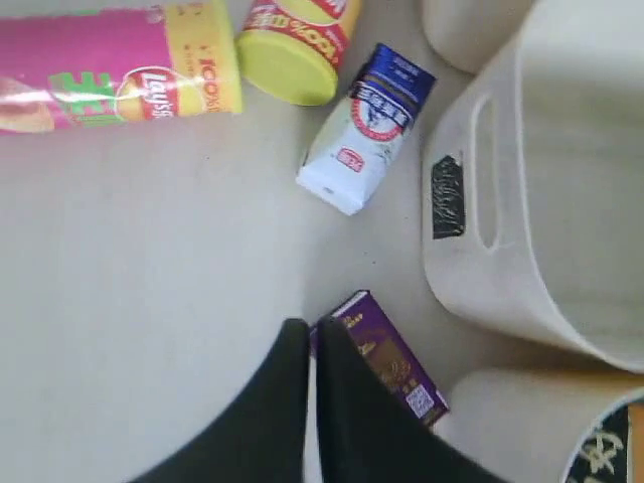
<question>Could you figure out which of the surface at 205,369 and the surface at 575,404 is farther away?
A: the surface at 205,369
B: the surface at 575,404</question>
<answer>A</answer>
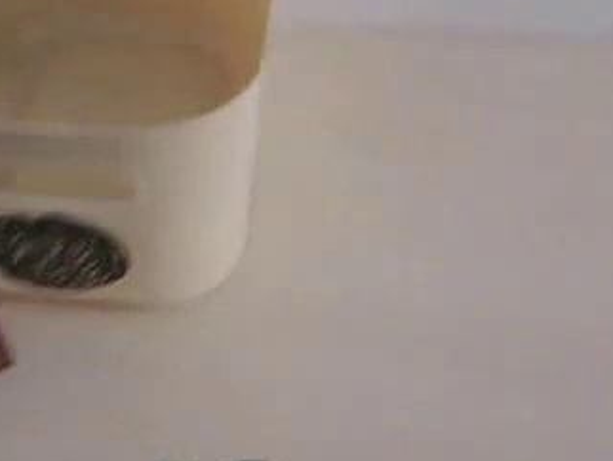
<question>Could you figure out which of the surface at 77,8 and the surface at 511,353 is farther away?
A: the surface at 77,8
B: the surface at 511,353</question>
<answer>A</answer>
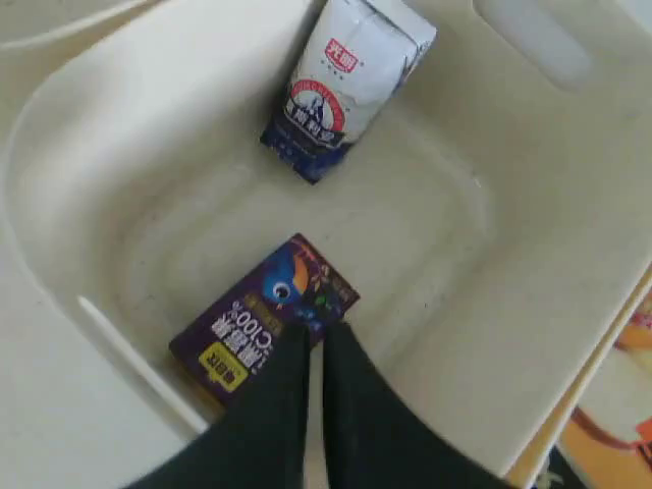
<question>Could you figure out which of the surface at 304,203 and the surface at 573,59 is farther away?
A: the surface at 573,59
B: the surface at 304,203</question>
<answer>B</answer>
